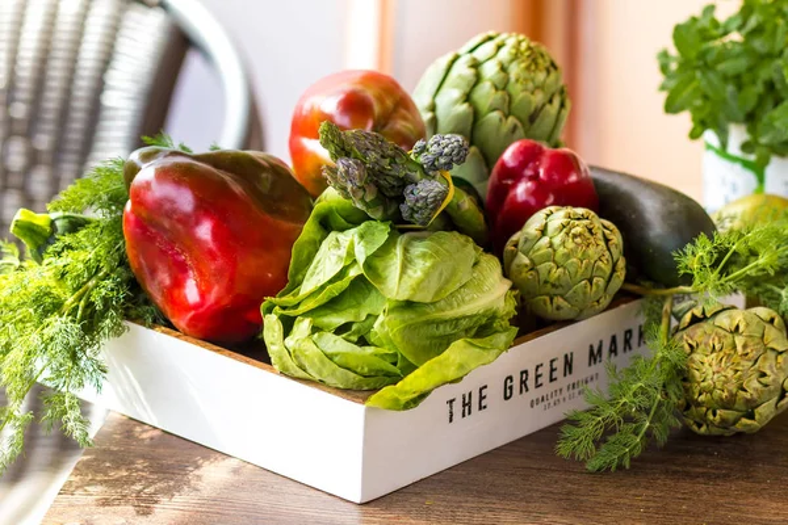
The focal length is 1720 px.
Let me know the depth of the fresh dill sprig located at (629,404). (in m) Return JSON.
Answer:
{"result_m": 1.087}
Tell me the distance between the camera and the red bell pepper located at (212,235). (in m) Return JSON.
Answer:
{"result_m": 1.083}
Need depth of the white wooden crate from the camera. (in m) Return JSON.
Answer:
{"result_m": 1.007}
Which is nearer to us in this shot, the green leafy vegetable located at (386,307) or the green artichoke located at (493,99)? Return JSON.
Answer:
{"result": "green leafy vegetable"}
